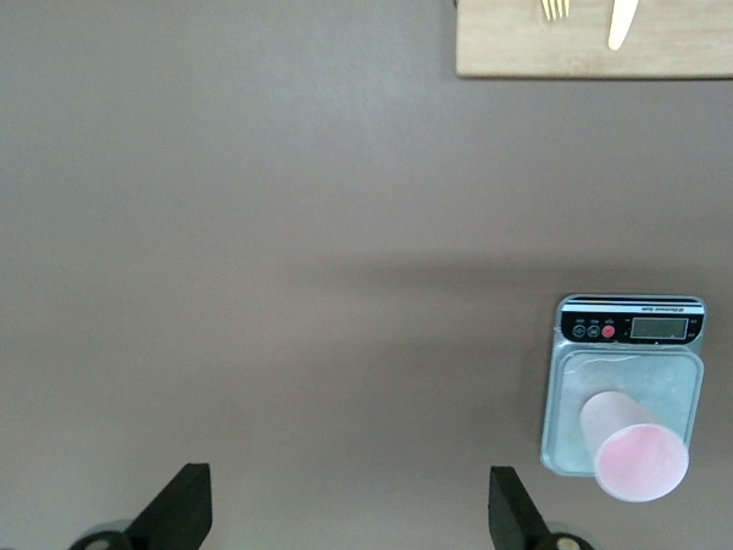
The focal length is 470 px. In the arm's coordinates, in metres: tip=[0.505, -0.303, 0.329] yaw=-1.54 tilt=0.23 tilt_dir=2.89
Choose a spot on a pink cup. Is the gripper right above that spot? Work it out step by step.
Pink cup: pixel (639, 456)
Spot straight below the gripper: (392, 257)
Offset right in the picture ≈ 0.215 m
Offset up in the picture ≈ -0.149 m
Picture right, in the arm's axes = (cos(yaw), sin(yaw)) = (cos(-1.54), sin(-1.54)) = (0.031, -1.000)
Picture up, in the arm's axes = (-sin(yaw), cos(yaw)) = (1.000, 0.031)
Move = offset right * picture right + offset up * picture up = 0.215 * (0.031, -1.000) + (-0.149) * (1.000, 0.031) = (-0.142, -0.220) m
Goal = tip + move = (0.505, -0.303) + (-0.142, -0.220) = (0.363, -0.523) m
Distance to move = sqrt((-0.142)^2 + (-0.220)^2) = 0.262 m
Lined up (within 0.02 m)? 0.262 >= 0.02, so no
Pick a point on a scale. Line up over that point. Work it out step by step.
Scale: pixel (631, 346)
Spot straight below the gripper: (392, 257)
Offset right in the picture ≈ 0.238 m
Offset up in the picture ≈ -0.087 m
Picture right, in the arm's axes = (cos(yaw), sin(yaw)) = (cos(-1.54), sin(-1.54)) = (0.031, -1.000)
Picture up, in the arm's axes = (-sin(yaw), cos(yaw)) = (1.000, 0.031)
Move = offset right * picture right + offset up * picture up = 0.238 * (0.031, -1.000) + (-0.087) * (1.000, 0.031) = (-0.080, -0.241) m
Goal = tip + move = (0.505, -0.303) + (-0.080, -0.241) = (0.425, -0.544) m
Distance to move = sqrt((-0.080)^2 + (-0.241)^2) = 0.254 m
Lined up to begin with (within 0.02 m)? 0.254 >= 0.02, so no
